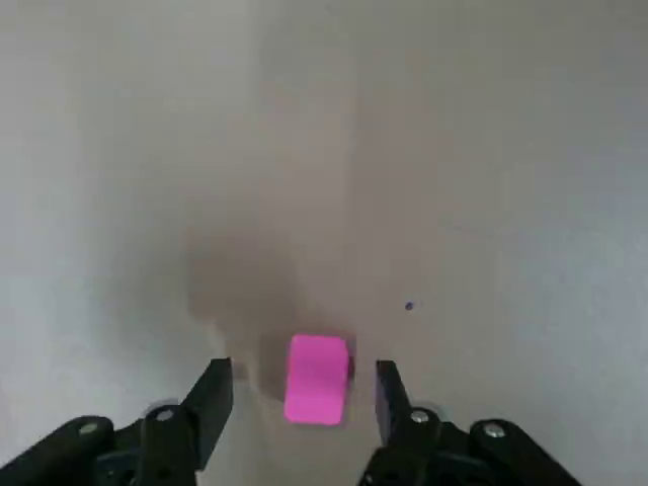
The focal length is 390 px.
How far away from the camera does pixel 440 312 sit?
0.165m

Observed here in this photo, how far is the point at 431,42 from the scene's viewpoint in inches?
5.67

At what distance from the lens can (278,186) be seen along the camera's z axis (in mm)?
152

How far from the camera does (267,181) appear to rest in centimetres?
15.2

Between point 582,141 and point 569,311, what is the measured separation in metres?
0.071

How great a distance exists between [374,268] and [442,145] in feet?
0.181

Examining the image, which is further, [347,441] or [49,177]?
[347,441]

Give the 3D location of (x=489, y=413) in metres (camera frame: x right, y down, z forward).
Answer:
(0.073, 0.074, 0.175)

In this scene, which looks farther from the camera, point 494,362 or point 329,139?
point 494,362

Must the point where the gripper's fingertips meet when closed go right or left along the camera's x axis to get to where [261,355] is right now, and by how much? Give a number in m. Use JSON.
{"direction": "left", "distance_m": 0.019}

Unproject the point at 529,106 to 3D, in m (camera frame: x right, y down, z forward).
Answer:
(0.078, -0.055, 0.150)

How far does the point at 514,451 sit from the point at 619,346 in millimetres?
119

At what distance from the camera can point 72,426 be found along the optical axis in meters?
0.099

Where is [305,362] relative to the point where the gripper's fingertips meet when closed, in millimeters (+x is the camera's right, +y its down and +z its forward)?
(0, -5, 1)

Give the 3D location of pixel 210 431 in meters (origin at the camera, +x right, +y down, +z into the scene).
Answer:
(-0.036, 0.056, 0.120)

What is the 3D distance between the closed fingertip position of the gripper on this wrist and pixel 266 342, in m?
0.022

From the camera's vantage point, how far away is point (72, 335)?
0.160m

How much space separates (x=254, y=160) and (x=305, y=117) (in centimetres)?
2.5

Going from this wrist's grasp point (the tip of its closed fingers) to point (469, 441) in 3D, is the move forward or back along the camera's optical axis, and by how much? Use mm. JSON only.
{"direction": "back", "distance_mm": 57}

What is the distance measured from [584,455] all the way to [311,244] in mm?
161

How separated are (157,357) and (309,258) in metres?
0.077

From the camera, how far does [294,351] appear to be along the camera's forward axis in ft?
0.514

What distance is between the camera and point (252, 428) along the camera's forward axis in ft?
0.563

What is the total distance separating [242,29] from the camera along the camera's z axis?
0.141 m
